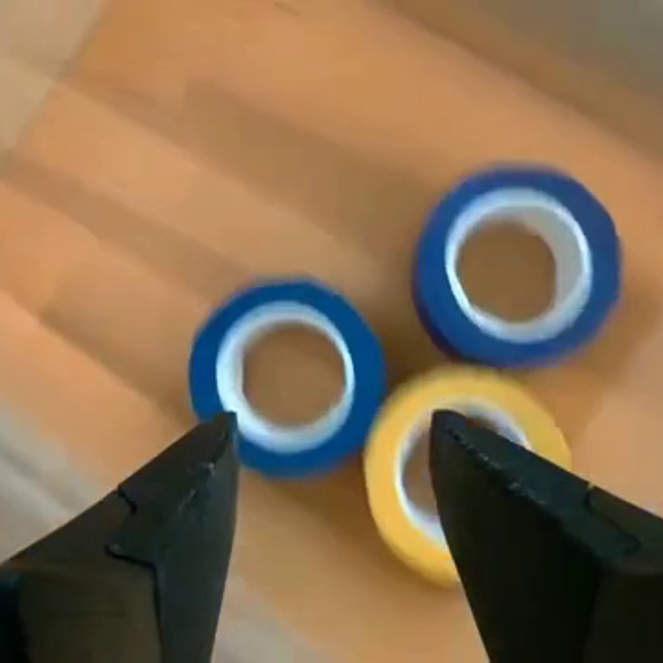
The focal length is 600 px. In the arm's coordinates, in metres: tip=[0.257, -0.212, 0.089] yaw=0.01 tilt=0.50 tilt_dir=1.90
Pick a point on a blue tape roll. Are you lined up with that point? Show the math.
Blue tape roll: pixel (280, 450)
Going straight down, the gripper lands at: (359, 421)
Offset right in the picture ~ -0.024 m
Offset up in the picture ~ -0.010 m
Picture right, in the arm's axes = (cos(yaw), sin(yaw)) = (cos(0.01), sin(0.01)) = (1.000, 0.010)
Picture up, in the arm's axes = (-sin(yaw), cos(yaw)) = (-0.010, 1.000)
Move = offset right * picture right + offset up * picture up = -0.024 * (1.000, 0.010) + (-0.010) * (-0.010, 1.000) = (-0.024, -0.010) m
Goal = tip + move = (0.257, -0.212) + (-0.024, -0.010) = (0.233, -0.222) m
Length of the move = sqrt((-0.024)**2 + (-0.010)**2) = 0.026 m
Lined up (within 0.02 m)? 0.026 >= 0.02, so no
